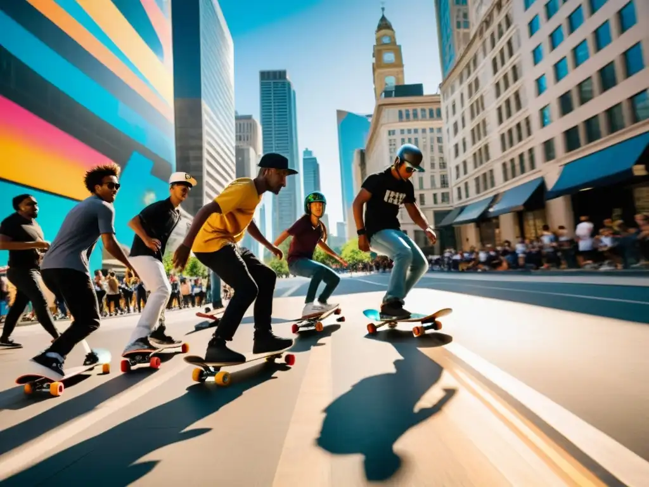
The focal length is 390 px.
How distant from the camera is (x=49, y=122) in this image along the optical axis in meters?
17.6

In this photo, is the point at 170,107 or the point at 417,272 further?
the point at 170,107

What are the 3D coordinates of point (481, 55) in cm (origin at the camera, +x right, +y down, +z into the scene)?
(1609, -1928, 3972)

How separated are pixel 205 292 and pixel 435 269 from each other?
23.2 m

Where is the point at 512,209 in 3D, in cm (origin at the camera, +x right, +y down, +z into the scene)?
(1452, -262, 2992)

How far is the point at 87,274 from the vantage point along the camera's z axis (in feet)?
11.6

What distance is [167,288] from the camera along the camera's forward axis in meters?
4.37

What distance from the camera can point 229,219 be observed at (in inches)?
140

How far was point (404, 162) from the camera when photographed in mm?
4867

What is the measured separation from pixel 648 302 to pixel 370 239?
4372 mm

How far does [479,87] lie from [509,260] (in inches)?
1086

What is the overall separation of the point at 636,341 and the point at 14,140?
19.4 metres

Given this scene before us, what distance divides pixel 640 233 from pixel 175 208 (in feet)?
44.7

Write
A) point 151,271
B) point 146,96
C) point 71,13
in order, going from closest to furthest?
point 151,271 < point 71,13 < point 146,96

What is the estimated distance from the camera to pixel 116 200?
23.7m

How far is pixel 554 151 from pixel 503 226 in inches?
381

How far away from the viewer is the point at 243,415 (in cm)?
230

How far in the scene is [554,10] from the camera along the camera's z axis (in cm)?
2691

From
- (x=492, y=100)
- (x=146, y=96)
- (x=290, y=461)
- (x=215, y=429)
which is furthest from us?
(x=492, y=100)

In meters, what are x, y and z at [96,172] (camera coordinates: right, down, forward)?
(-2.17, -0.67, 3.69)

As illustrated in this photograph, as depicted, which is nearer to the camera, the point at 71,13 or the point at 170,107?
the point at 71,13

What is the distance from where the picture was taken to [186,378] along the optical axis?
3.35 metres

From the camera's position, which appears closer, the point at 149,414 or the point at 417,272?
the point at 149,414
